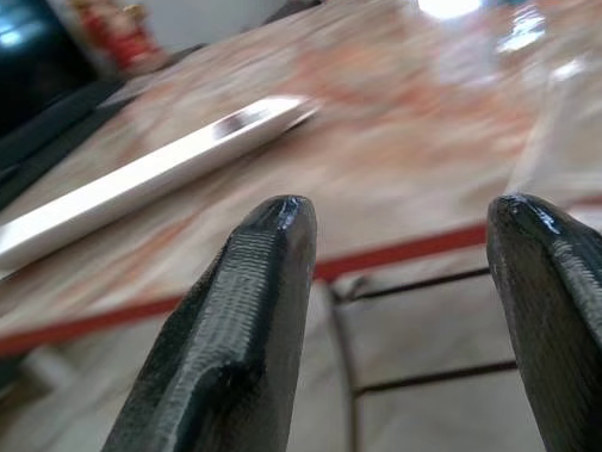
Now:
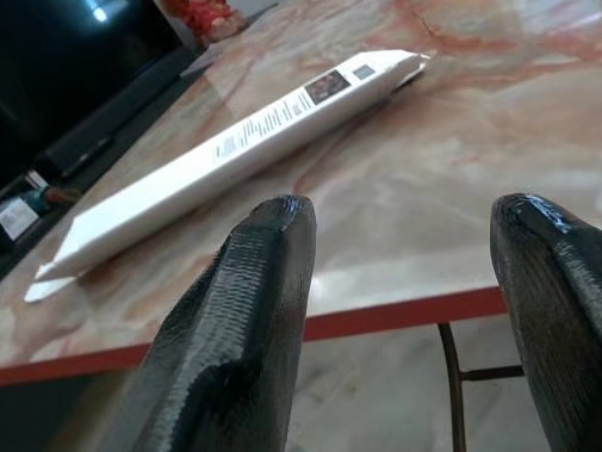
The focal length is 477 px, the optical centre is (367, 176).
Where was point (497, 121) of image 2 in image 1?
[356, 154]
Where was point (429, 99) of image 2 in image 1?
[311, 138]
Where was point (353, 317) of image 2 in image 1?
hidden
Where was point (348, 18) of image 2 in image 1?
[262, 67]
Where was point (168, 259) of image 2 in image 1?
[90, 259]
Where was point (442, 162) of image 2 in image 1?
[313, 183]
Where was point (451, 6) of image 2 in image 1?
[343, 65]
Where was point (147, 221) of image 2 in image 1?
[73, 227]
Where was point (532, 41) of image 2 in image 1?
[391, 98]
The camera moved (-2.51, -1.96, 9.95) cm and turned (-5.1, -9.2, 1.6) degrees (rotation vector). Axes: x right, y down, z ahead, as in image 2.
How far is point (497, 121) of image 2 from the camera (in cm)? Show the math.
In image 1: (356, 154)
Lens distortion: small
With the camera's turn undone = (356, 154) rotated by (5.1, 9.2, -1.6) degrees = (432, 110)
Shift in x = 432 - 497 = -65 px
Pixels from centre = 432 - 367 = 65 px
Depth = (focal length * move right - pixels from centre * move ahead) / shift = (477 * (-2.51) - 65 * 9.95) / (-65) = (-1197.27 - 646.75) / (-65) = -1844.02 / (-65) = 28.4 cm
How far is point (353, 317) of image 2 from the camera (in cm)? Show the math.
In image 1: hidden, so can't triangulate
Depth ≈ 21.4 cm
